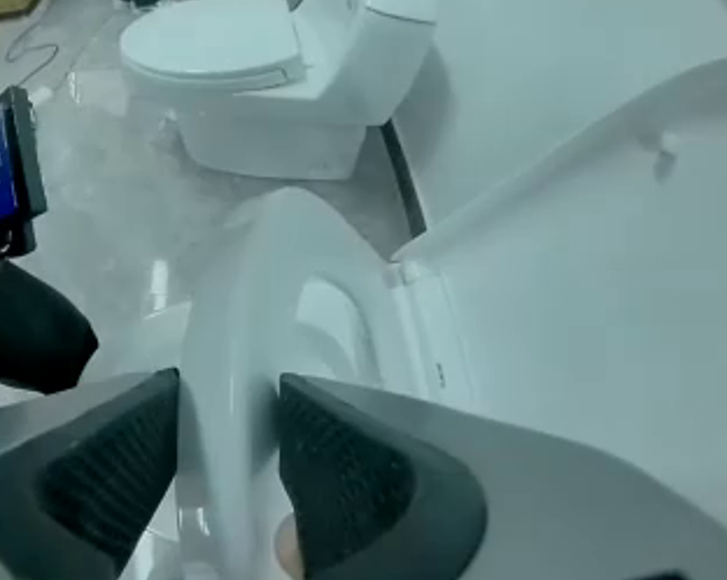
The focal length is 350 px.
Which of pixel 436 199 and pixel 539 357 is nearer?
pixel 539 357

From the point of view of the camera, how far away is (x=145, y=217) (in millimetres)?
828

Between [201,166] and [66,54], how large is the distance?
86.6 centimetres

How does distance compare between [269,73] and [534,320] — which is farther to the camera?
[269,73]

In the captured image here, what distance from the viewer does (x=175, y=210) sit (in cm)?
86.7

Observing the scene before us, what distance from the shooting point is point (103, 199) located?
0.79 m

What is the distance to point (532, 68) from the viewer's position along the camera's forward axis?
23.06 inches

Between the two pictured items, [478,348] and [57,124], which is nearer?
[478,348]

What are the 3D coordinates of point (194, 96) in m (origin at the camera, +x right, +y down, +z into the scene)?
(-0.338, -0.405, 0.602)

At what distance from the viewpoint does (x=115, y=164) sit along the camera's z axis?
830mm

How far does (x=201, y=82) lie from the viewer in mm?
571

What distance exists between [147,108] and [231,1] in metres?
0.52

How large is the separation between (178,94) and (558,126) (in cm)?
74.1

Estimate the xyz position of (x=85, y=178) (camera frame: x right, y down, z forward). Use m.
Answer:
(-0.811, -0.307, 0.781)

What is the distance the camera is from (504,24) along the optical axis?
0.60 meters

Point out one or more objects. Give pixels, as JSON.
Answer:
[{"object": "lid", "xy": [702, 294]}, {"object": "seat", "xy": [248, 294]}]

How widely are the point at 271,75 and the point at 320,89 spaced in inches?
4.43

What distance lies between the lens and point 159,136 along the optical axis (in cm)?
91.1
